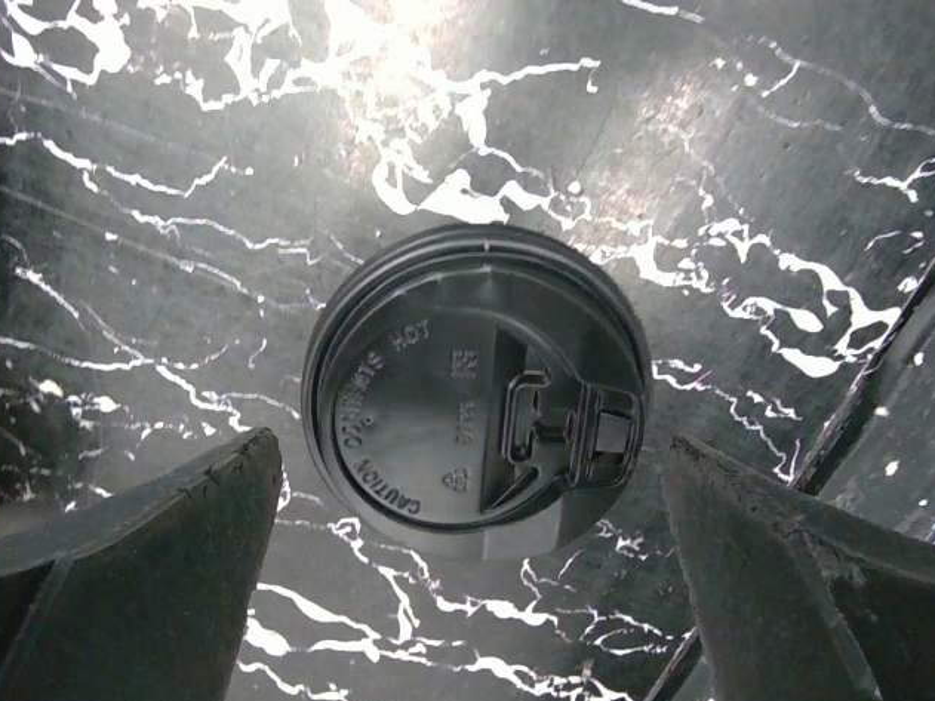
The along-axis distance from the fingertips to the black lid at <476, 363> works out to 13 mm.
